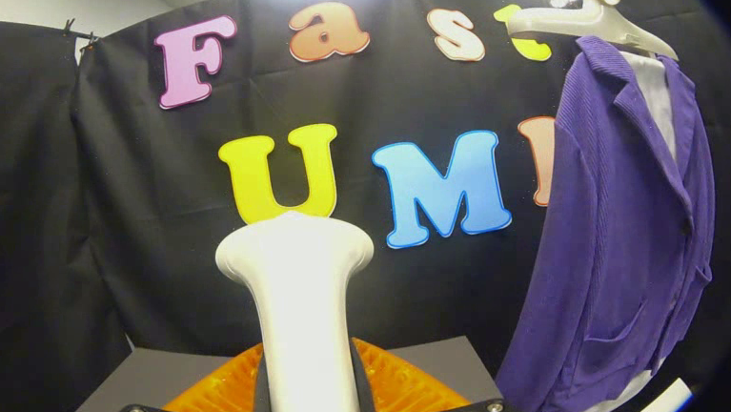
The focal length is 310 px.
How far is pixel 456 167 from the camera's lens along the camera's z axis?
80.8 centimetres

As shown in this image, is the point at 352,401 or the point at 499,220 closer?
the point at 352,401

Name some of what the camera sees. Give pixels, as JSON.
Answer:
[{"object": "white hanger", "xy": [595, 22]}, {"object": "purple jacket", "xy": [632, 236]}]

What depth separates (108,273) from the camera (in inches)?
25.09

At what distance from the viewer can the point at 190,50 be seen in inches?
27.83

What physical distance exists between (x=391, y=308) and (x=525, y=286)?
429 millimetres

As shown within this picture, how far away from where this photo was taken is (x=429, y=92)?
800 mm

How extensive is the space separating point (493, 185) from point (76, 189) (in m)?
1.16

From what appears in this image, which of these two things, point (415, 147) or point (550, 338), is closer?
point (550, 338)

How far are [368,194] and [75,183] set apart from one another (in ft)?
2.71

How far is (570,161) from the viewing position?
0.931ft

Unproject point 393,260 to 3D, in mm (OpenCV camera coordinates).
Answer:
(76, 165, 818)

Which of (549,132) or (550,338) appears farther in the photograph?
(549,132)

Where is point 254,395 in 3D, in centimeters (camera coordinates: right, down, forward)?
(-3.3, 7.2, 8.0)

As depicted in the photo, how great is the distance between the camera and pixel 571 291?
0.964 ft

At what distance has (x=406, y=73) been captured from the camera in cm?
79.3

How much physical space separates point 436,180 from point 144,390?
0.81 metres

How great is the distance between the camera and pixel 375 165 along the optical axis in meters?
0.81
